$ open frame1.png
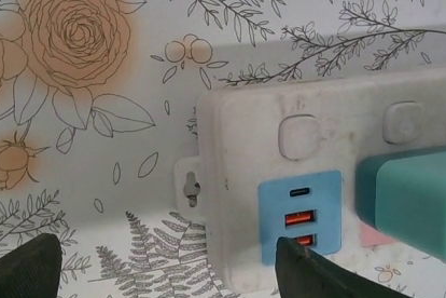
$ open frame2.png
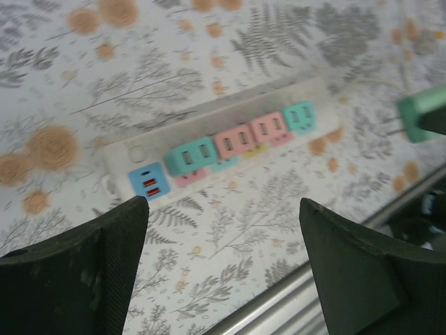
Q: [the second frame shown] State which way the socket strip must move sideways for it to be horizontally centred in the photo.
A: Right.
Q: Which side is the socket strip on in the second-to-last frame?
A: Right.
